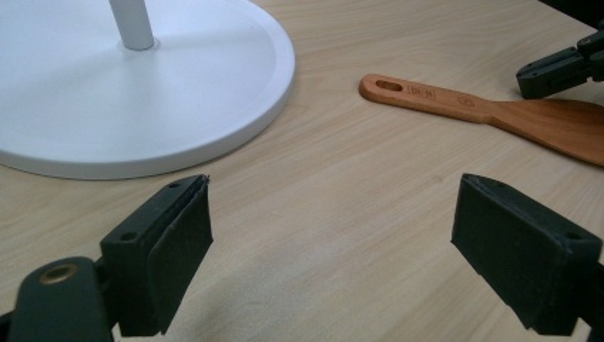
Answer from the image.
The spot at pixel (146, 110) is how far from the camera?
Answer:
16.9 cm or so.
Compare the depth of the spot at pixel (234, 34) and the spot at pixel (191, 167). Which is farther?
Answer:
That would be the spot at pixel (234, 34).
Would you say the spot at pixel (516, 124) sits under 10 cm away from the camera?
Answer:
nope
